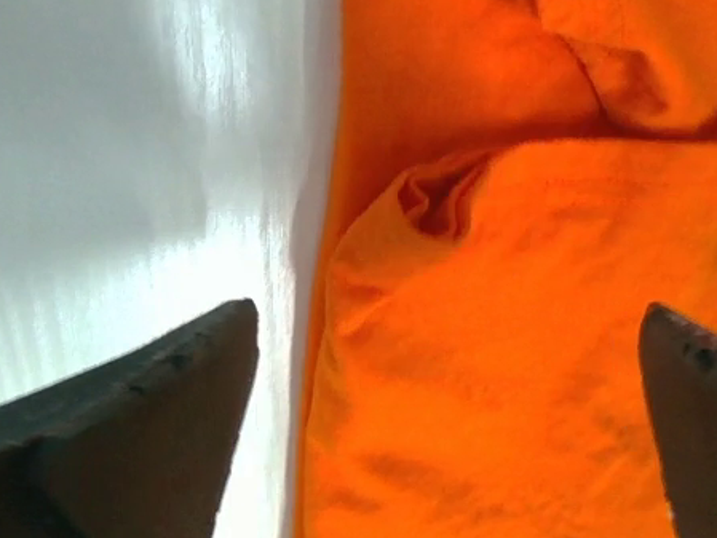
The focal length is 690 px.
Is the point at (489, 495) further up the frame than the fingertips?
no
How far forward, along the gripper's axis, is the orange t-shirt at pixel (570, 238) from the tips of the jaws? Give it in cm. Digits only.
4.6
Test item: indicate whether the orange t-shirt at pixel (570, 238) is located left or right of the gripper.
right
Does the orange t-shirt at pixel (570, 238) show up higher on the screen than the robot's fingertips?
yes
